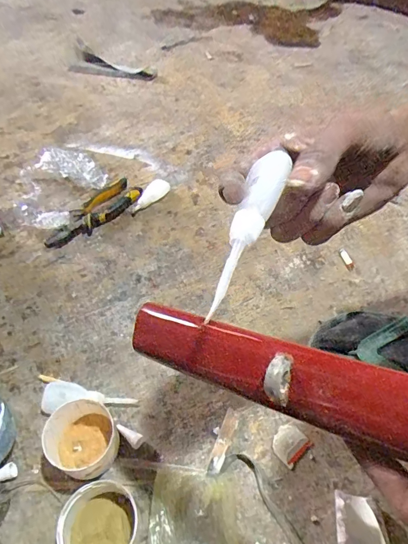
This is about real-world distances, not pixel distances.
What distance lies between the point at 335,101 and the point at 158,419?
2.696ft

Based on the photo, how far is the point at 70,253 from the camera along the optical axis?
55.9 centimetres

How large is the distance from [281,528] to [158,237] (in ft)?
1.312

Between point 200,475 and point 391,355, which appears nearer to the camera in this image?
point 200,475

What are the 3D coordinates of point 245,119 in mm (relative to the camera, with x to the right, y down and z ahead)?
(91, -332, 821)

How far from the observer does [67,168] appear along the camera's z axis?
644 mm

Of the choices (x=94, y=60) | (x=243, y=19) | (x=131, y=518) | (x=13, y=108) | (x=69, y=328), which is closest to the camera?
(x=131, y=518)

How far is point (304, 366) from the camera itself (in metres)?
0.202

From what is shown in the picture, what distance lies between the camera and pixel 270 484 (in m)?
0.381

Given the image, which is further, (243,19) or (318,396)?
(243,19)

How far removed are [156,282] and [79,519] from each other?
0.285m

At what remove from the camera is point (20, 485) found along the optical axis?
376mm

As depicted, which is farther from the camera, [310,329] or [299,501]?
[310,329]

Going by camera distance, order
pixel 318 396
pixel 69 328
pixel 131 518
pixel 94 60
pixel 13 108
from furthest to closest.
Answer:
pixel 94 60 → pixel 13 108 → pixel 69 328 → pixel 131 518 → pixel 318 396

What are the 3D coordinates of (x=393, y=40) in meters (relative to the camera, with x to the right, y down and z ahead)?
(0.569, -0.695, 1.131)

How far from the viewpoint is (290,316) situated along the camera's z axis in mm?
501

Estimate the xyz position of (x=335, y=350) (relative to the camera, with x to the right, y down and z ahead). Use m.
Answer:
(0.155, 0.093, 0.444)

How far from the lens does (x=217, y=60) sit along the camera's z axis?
3.213 feet

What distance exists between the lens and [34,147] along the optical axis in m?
0.722

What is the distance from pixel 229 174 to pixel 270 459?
481mm

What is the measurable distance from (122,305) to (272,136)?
0.493 meters

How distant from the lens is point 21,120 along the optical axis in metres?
0.771

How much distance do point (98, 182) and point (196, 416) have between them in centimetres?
42.7
